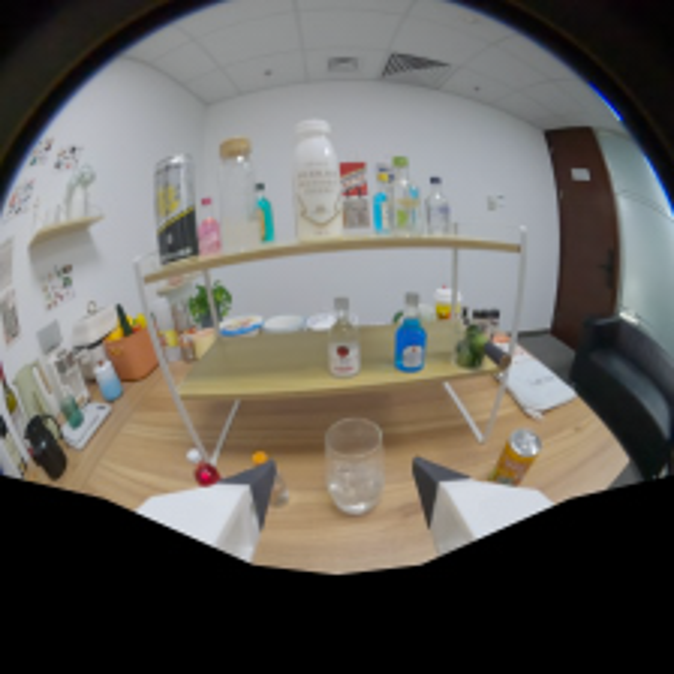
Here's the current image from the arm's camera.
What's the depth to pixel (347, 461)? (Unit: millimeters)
245 mm
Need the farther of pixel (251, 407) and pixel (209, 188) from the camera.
Pixel (209, 188)
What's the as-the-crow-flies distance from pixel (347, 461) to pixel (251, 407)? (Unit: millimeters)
354 mm
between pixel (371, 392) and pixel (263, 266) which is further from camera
Pixel (263, 266)
